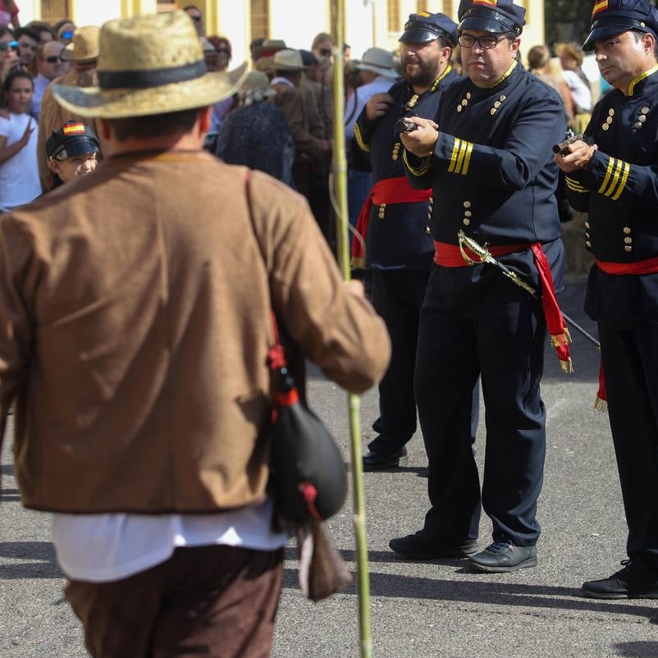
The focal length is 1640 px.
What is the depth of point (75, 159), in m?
6.75
